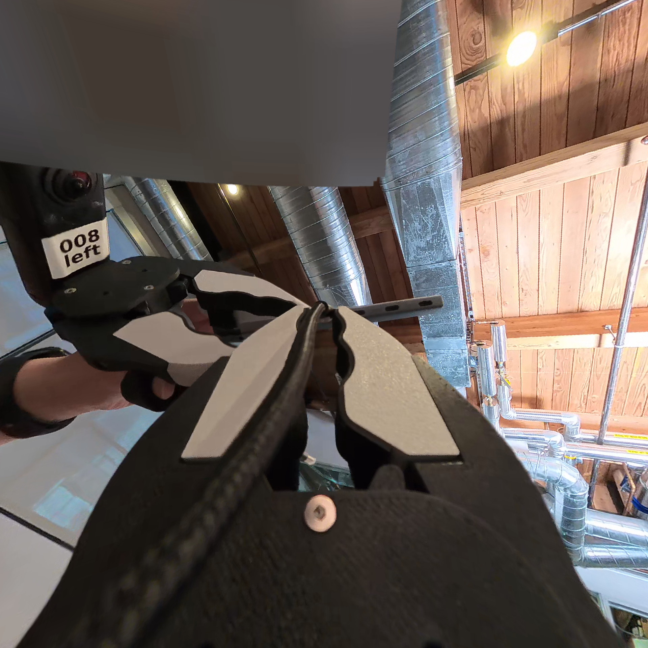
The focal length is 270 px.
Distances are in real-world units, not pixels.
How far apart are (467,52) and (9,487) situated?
4.257m

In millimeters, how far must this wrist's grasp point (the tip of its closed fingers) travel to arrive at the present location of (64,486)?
3298

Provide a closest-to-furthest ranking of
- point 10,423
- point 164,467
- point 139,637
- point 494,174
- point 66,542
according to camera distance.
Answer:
1. point 139,637
2. point 164,467
3. point 10,423
4. point 494,174
5. point 66,542

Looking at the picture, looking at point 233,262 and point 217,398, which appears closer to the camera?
point 217,398

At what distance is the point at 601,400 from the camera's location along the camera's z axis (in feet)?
8.386

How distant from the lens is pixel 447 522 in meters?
0.049

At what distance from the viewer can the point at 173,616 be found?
0.039 meters

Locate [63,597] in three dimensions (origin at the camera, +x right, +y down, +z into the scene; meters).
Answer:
(-0.042, 0.044, 0.044)

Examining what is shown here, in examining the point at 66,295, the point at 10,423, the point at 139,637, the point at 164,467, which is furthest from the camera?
the point at 10,423

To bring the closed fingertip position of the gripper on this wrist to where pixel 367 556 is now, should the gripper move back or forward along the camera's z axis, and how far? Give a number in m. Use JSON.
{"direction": "back", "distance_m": 0.100}

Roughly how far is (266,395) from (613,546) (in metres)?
4.023

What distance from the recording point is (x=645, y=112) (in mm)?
1498

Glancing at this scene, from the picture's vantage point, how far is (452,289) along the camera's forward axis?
1.855 metres

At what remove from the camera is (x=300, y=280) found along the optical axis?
3.112 meters

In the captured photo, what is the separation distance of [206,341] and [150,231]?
11.343ft

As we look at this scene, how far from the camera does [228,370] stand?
0.089 m

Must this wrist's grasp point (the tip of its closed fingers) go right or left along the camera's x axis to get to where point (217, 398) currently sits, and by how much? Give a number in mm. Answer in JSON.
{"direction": "left", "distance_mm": 29}

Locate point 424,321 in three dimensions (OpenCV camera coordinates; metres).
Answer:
(0.770, -0.019, 2.084)

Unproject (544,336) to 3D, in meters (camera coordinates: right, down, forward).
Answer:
(1.733, 0.099, 2.133)

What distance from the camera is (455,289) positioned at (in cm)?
185.0

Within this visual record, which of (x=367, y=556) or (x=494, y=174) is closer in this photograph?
(x=367, y=556)

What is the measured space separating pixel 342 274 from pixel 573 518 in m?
2.799

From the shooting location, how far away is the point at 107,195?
8.578 ft

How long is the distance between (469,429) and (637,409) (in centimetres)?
377.9

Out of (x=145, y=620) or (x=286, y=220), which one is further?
(x=286, y=220)

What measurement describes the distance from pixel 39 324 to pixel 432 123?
313.8 centimetres

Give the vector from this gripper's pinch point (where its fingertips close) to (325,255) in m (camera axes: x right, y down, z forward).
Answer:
(0.015, -0.488, 1.833)
